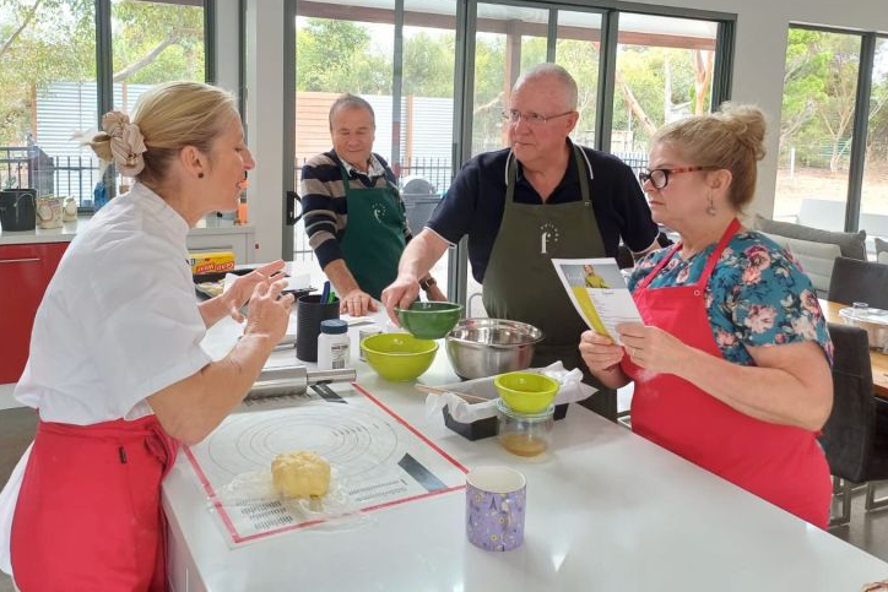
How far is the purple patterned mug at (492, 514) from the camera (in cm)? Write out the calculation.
Endpoints: (496, 465), (496, 551)
Actual size ≈ 13.0 cm
Size in the image = 551 - 465 = 86 px
Focal length ≈ 690 px
Distance = focal length · actual size / size in the image = 690 · 13.0 / 86 = 104.3 cm
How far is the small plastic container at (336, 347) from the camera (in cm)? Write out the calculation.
Endpoints: (333, 319), (333, 369)
Actual size ≈ 12.7 cm
Size in the image = 369 - 319 = 50 px
Distance = focal length · actual size / size in the image = 690 · 12.7 / 50 = 175.3 cm
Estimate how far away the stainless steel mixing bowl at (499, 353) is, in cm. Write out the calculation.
Endpoints: (445, 349), (541, 339)
Actual size ≈ 22.9 cm
Size in the image = √((541 - 445)² + (349 - 339)²) = 97 px
Distance = focal length · actual size / size in the image = 690 · 22.9 / 97 = 162.9 cm
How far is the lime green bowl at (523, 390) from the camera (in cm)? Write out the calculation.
Endpoints: (495, 385), (559, 385)
Actual size ≈ 13.0 cm
Size in the image = 559 - 495 = 64 px
Distance = focal length · actual size / size in the image = 690 · 13.0 / 64 = 140.2 cm
